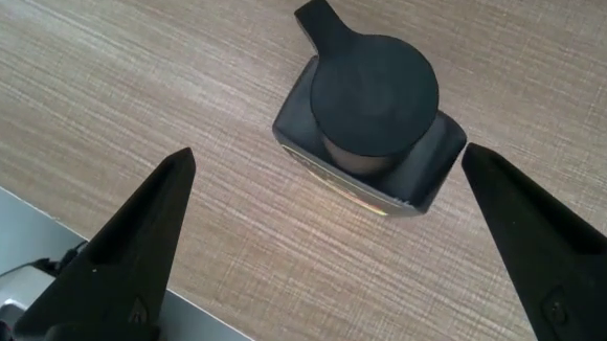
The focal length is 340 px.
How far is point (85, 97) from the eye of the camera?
0.809 ft

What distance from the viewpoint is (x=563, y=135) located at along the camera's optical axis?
0.668ft

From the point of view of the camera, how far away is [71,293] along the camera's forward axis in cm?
6.5

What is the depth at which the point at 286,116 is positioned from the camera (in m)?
0.119

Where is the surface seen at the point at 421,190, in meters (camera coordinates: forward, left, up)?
(0.113, -0.039, -0.007)

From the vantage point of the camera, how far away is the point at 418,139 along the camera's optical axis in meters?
0.080

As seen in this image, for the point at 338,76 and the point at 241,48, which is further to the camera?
the point at 241,48

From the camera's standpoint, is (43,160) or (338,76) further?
(43,160)

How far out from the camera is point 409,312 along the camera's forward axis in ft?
0.660

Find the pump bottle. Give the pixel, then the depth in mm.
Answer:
[369, 119], 82 mm

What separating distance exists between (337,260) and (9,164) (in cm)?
25.0

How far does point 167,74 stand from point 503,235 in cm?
22.7

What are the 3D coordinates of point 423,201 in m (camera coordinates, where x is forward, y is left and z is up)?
(0.114, -0.040, -0.010)

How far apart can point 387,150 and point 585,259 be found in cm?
4.8

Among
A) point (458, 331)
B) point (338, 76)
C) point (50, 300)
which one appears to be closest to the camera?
point (50, 300)

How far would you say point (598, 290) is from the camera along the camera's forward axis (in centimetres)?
6.6

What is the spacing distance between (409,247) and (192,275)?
140 mm

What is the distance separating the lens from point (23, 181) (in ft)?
0.805
